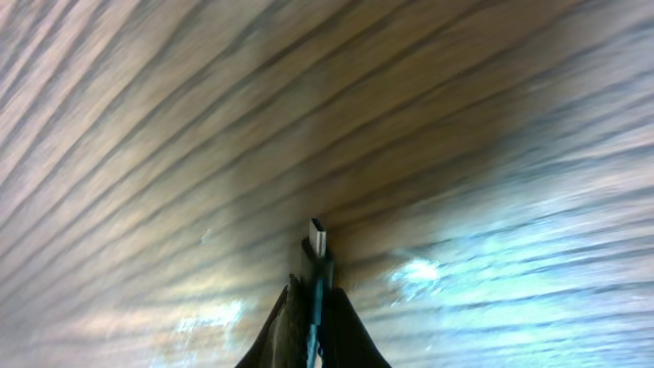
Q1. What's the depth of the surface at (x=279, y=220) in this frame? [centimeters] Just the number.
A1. 9.2

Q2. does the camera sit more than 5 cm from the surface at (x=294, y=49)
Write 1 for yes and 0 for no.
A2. 1

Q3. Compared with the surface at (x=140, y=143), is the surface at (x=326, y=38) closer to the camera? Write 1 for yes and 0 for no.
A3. 1

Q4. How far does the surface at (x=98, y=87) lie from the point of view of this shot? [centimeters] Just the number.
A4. 8.6

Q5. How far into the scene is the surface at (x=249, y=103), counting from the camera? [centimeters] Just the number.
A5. 7.8

